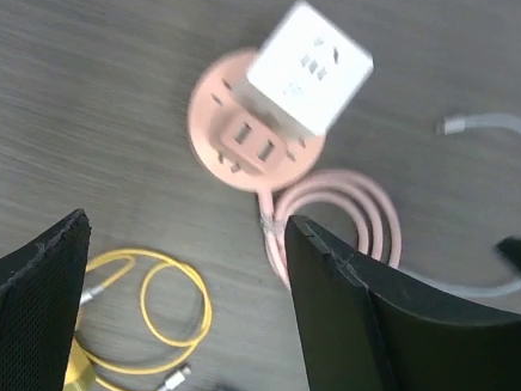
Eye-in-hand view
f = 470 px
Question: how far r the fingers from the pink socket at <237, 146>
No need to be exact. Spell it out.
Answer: one hundred forty-three millimetres

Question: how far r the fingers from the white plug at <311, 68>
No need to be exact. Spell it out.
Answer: one hundred sixty-three millimetres

